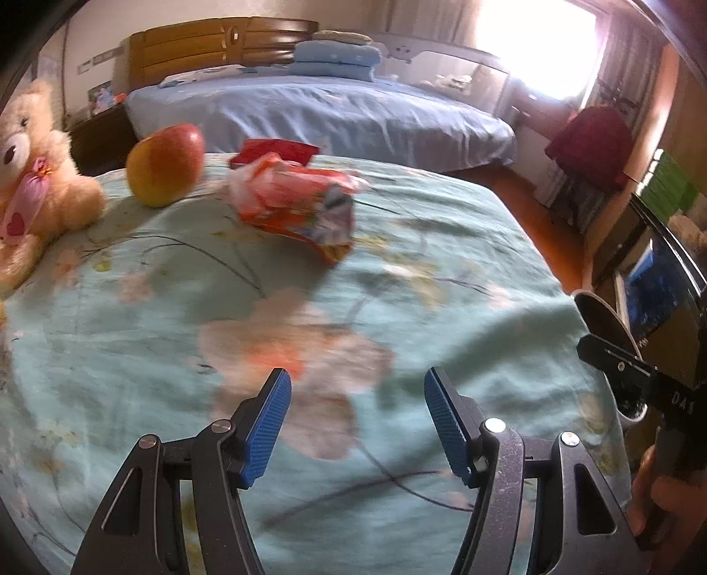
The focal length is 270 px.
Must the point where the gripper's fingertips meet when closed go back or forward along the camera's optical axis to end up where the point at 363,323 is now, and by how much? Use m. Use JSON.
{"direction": "forward", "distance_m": 0.039}

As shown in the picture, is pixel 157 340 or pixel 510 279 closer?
pixel 157 340

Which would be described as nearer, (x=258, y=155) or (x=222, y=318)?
(x=222, y=318)

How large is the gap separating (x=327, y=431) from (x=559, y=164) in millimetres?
2357

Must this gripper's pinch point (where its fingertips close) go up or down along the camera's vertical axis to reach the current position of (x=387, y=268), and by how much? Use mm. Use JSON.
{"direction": "up", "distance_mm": 61}

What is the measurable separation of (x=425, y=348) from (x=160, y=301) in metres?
0.18

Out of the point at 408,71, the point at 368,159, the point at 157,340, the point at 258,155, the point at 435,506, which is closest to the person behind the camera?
the point at 435,506

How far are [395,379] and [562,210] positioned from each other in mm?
2464

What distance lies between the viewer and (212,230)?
0.20 meters

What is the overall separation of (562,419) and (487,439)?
13.8 cm

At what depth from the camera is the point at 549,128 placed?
1.52 metres

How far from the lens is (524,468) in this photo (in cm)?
5.3

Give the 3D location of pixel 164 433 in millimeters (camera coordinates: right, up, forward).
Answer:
(-101, -68, 103)

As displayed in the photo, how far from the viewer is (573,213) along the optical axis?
166.7 centimetres

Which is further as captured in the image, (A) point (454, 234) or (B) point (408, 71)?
(B) point (408, 71)

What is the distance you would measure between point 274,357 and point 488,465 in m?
0.12

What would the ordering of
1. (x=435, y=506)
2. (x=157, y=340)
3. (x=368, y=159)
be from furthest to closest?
(x=368, y=159)
(x=157, y=340)
(x=435, y=506)

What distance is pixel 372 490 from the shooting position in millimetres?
108

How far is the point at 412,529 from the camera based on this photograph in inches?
3.79

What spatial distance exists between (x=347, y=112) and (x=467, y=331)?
19.78 inches

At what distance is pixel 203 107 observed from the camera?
0.32m

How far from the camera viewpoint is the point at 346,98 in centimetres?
46.5

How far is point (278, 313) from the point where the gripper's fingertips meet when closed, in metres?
0.07

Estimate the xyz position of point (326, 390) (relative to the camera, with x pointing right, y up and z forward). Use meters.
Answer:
(-0.017, -0.045, 0.138)

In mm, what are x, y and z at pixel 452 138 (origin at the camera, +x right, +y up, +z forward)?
(309, 543, 739)

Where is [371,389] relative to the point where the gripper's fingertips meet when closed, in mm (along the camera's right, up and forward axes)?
(7, -12, 12)

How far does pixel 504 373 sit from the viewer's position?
0.16 m
